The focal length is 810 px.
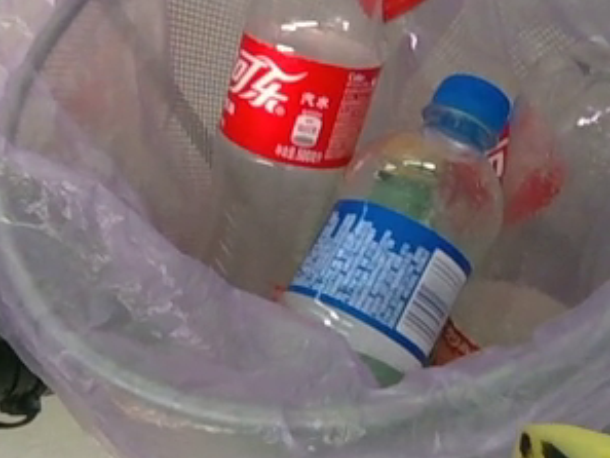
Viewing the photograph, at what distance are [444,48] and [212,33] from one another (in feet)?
0.382

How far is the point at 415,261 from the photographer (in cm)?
29.5

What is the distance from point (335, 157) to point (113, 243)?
12.0 cm

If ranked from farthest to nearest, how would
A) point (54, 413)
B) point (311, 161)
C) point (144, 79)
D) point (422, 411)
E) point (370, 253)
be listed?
1. point (54, 413)
2. point (144, 79)
3. point (311, 161)
4. point (370, 253)
5. point (422, 411)

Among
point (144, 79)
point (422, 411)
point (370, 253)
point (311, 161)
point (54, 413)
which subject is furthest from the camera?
point (54, 413)

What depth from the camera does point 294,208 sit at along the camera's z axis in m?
0.359

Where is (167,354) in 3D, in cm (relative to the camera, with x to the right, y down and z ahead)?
(-4.1, 3.7, 24.0)

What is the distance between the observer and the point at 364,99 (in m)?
0.346

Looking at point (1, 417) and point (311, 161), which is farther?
point (1, 417)

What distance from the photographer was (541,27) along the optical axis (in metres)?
0.360

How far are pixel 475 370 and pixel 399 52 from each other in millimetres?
255

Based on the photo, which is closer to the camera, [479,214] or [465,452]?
[465,452]

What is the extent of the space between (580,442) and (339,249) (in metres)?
0.212

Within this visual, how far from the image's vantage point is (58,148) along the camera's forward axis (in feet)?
0.958

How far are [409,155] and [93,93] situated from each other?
0.441 ft

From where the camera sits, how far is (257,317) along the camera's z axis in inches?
10.10

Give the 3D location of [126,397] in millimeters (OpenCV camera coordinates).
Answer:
(-50, 47, 226)

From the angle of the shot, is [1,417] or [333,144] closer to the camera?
[333,144]

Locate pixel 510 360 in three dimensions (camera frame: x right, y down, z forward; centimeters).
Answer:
(4.7, 3.1, 20.3)

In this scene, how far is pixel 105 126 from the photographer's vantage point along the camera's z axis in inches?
13.35

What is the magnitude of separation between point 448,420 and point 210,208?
0.823 ft

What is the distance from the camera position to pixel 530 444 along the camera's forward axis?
0.095 meters

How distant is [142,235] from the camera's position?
261 millimetres
